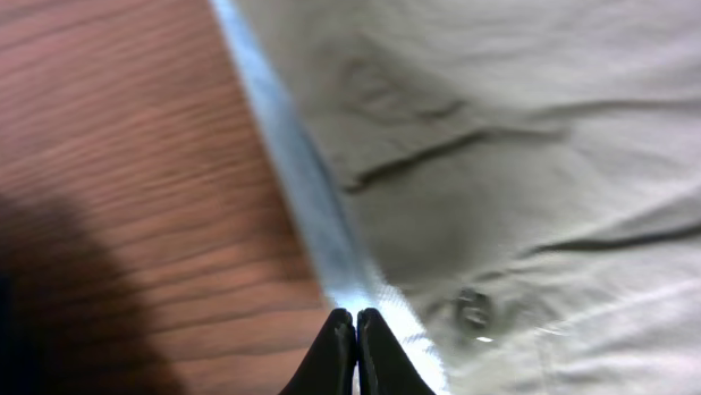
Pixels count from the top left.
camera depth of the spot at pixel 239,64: 6 inches
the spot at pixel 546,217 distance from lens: 6 inches
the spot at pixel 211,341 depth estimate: 6 inches
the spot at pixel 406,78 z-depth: 6 inches
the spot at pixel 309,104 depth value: 6 inches
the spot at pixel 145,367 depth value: 6 inches
